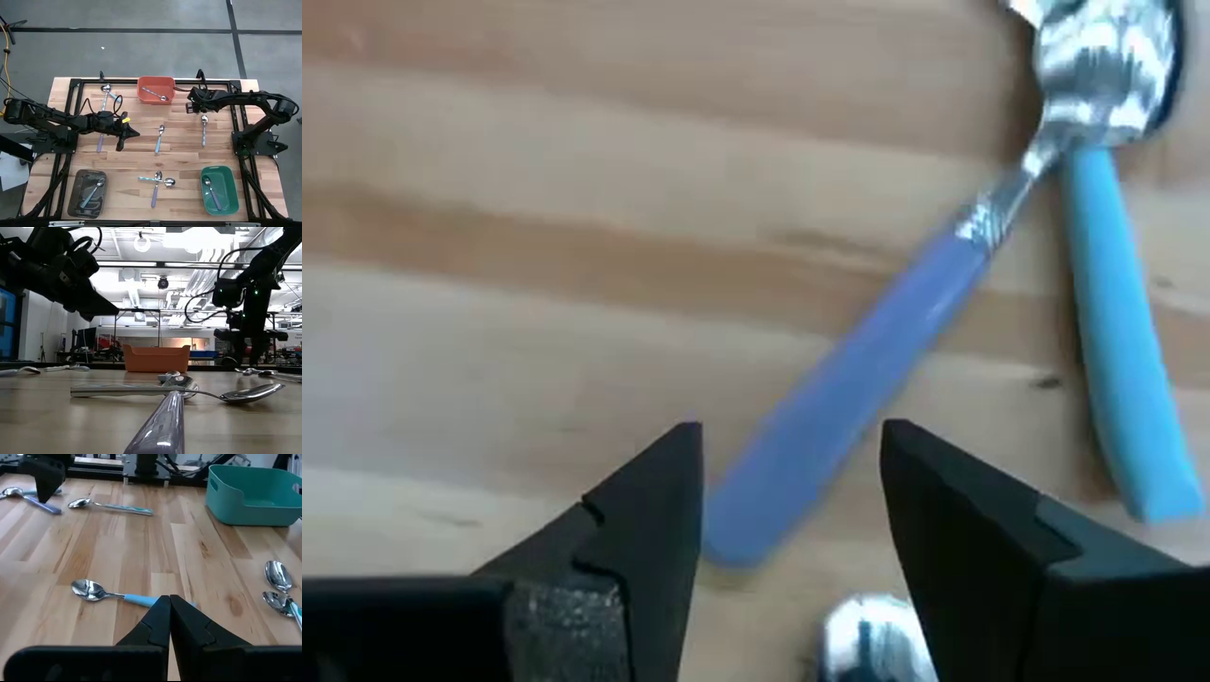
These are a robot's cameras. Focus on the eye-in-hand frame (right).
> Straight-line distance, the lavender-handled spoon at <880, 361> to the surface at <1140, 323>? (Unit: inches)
2.3 inches
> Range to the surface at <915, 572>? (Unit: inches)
3.5 inches
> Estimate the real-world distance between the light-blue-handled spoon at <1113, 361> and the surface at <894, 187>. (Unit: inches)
2.4 inches
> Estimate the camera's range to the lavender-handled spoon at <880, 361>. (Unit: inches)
5.4 inches
